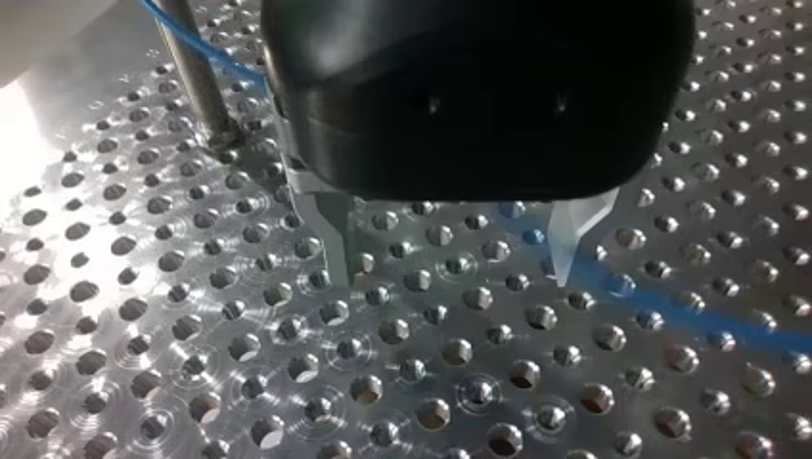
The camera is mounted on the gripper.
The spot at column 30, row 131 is zero inches above the table.
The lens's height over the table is six inches.
